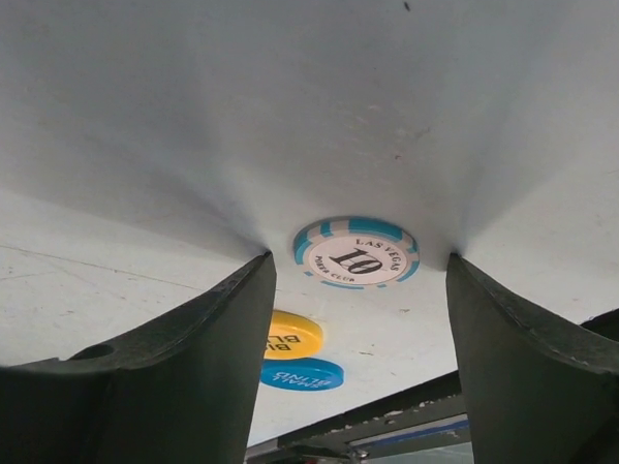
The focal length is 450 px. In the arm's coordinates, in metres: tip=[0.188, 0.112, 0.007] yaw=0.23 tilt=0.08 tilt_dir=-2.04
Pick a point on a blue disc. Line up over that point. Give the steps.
Blue disc: pixel (304, 375)
Going straight down, the gripper lands at: (359, 266)
Offset right in the image ≈ -0.030 m
Offset up in the image ≈ -0.121 m
Image right, in the arm's axes = (cos(yaw), sin(yaw)) = (cos(0.23), sin(0.23)) = (0.974, 0.228)
Image up, in the arm's axes = (-sin(yaw), cos(yaw)) = (-0.228, 0.974)
Move = offset right × image right + offset up × image up = -0.030 × (0.974, 0.228) + (-0.121) × (-0.228, 0.974) = (-0.002, -0.125) m
New position = tip + move = (0.188, 0.112) + (-0.002, -0.125) = (0.186, -0.013) m
Length of the move = √((-0.002)² + (-0.125)²) = 0.125 m
Lined up already (within 0.02 m)? 0.125 ≥ 0.02, so no
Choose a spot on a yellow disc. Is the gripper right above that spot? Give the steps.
Yellow disc: pixel (295, 340)
Going straight down, the gripper lands at: (359, 266)
Offset right in the image ≈ -0.029 m
Offset up in the image ≈ -0.063 m
Image right, in the arm's axes = (cos(yaw), sin(yaw)) = (cos(0.23), sin(0.23)) = (0.974, 0.228)
Image up, in the arm's axes = (-sin(yaw), cos(yaw)) = (-0.228, 0.974)
Move = offset right × image right + offset up × image up = -0.029 × (0.974, 0.228) + (-0.063) × (-0.228, 0.974) = (-0.014, -0.068) m
New position = tip + move = (0.188, 0.112) + (-0.014, -0.068) = (0.174, 0.044) m
Length of the move = √((-0.014)² + (-0.068)²) = 0.069 m
Lined up (within 0.02 m)? 0.069 ≥ 0.02, so no
